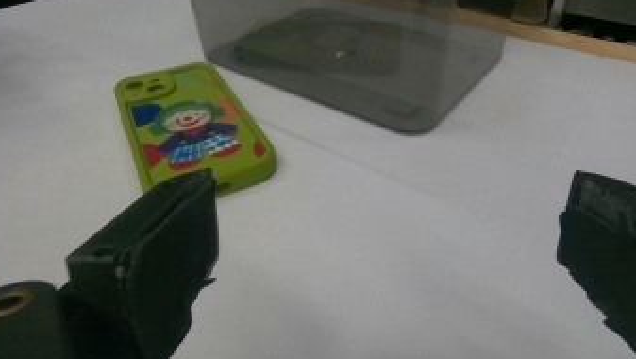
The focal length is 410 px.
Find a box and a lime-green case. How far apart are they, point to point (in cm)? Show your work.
Box: pixel (346, 33), depth ~ 25.5 cm
Lime-green case: pixel (193, 131), depth ~ 26.1 cm
Difference in the image plane ~ 11.5 cm
Depth difference = 26.1 - 25.5 = 0.6 cm
Total distance = sqrt(difference in the image plane**2 + depth difference**2) = sqrt(11.5**2 + 0.6**2) = 11.5 cm
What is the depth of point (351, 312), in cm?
17.6
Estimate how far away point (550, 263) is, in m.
0.194
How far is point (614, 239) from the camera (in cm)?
7.6
